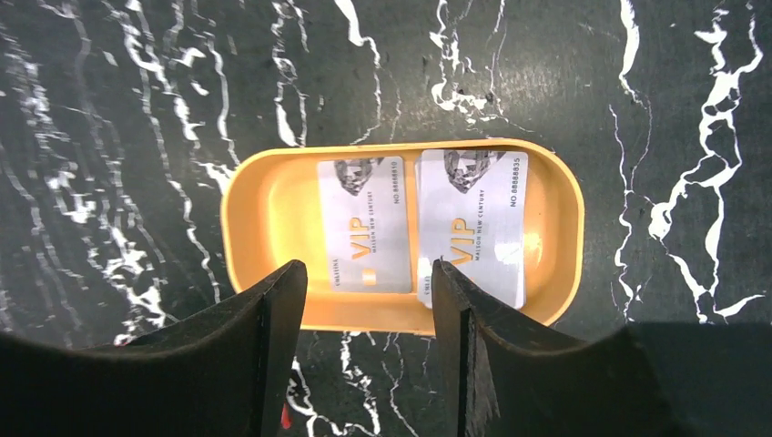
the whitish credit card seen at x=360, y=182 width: 2.0 inches.
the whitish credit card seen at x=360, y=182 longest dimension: 3.3 inches.
